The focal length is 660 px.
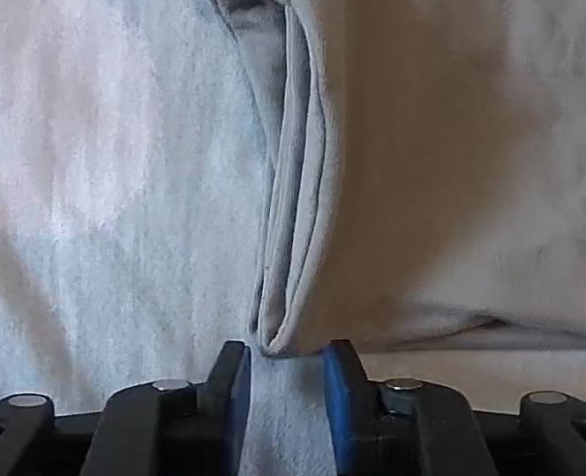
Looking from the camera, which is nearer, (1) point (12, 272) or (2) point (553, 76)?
(1) point (12, 272)

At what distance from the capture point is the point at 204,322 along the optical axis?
17.7 cm

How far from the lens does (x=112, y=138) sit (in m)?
0.173

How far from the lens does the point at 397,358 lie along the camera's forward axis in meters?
0.190

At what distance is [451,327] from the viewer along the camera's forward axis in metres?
0.183

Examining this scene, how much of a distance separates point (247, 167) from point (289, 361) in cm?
5.6

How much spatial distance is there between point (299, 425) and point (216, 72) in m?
0.103

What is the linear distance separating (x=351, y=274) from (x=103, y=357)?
70 millimetres

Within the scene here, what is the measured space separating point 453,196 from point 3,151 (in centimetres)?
12.5

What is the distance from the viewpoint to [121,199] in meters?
0.173

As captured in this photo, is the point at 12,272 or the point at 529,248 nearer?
the point at 12,272

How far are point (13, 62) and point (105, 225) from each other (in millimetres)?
53

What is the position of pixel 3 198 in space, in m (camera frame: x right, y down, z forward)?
(-0.078, -0.010, 0.164)

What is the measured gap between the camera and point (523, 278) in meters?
0.184

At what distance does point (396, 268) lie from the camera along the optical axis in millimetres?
177

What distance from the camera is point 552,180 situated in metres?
0.188

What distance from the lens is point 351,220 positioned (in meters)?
0.169

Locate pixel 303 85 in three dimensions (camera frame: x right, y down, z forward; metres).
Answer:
(0.002, -0.037, 0.157)

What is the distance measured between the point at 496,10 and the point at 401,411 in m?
0.129

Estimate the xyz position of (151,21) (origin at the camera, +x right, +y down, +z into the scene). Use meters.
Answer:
(-0.040, -0.061, 0.176)
